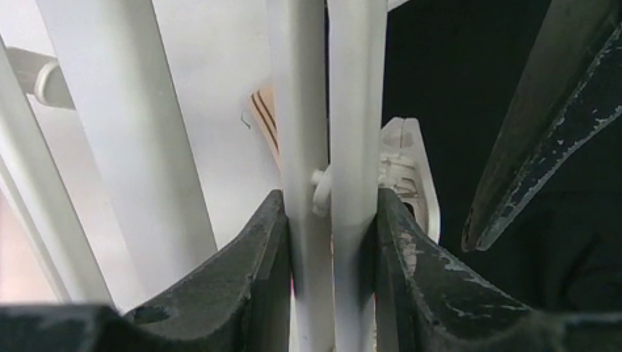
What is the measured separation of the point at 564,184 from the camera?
0.890 feet

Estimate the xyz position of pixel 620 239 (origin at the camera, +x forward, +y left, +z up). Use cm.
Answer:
(26.4, -14.7, -3.0)

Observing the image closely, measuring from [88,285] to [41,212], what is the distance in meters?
0.03

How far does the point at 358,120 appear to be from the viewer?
4.06 inches

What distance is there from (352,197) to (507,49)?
0.655ft

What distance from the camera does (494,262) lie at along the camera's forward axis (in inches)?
11.21

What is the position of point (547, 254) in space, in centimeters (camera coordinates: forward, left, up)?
(27.5, -11.6, -3.8)

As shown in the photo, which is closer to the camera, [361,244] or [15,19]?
[361,244]

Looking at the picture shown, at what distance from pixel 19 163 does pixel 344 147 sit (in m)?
0.11

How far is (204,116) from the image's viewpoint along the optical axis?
1.085ft

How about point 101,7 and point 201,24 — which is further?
point 201,24

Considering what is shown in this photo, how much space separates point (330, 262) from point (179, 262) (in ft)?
0.17

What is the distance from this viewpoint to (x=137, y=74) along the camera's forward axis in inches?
4.89

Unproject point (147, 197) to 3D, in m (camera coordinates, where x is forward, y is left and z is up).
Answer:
(0.146, 0.041, -0.005)

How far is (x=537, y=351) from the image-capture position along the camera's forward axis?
0.04m

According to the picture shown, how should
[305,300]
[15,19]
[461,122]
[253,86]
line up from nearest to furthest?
[305,300] < [461,122] < [253,86] < [15,19]

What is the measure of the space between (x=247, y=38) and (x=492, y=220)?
222 mm

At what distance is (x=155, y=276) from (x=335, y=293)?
6.1 cm

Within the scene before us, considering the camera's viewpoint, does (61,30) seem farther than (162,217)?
No

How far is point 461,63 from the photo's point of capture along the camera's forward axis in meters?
0.28

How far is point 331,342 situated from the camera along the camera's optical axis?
0.14 m

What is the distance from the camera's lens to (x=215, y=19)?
326 mm

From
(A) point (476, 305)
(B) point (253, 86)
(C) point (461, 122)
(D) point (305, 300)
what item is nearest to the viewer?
(A) point (476, 305)
